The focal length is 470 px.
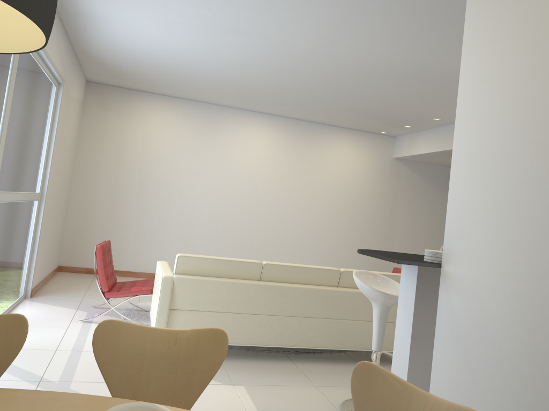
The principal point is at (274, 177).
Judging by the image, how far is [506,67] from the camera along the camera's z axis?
7.63ft

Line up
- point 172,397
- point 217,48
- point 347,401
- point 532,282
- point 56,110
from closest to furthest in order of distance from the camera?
point 172,397 < point 532,282 < point 347,401 < point 217,48 < point 56,110

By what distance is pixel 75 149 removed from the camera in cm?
776

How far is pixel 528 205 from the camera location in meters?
2.08

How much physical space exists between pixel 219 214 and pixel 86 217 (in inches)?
88.1

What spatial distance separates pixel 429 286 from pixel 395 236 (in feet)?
21.6

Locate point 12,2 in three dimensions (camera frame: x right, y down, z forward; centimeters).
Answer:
(-48, -32, 88)

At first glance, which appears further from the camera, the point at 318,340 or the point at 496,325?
the point at 318,340

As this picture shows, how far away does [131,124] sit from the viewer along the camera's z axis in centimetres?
814

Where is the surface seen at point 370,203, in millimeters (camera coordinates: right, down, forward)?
(1897, 516, 9358)

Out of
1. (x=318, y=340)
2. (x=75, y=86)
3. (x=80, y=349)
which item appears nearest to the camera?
(x=80, y=349)

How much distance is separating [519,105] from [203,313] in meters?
3.06

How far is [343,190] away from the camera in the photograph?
921 centimetres

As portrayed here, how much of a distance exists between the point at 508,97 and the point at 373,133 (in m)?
7.22

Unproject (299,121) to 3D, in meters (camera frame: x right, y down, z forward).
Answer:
(0.47, -1.07, 9.01)

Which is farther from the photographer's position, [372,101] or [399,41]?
[372,101]

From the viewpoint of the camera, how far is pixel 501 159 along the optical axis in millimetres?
2279

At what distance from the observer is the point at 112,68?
6957 mm

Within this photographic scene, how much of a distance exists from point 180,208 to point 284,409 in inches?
211

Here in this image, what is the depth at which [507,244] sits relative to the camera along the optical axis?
216cm

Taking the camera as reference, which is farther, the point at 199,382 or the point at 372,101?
the point at 372,101

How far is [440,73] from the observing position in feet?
17.8

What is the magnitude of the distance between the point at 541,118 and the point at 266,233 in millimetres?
6914
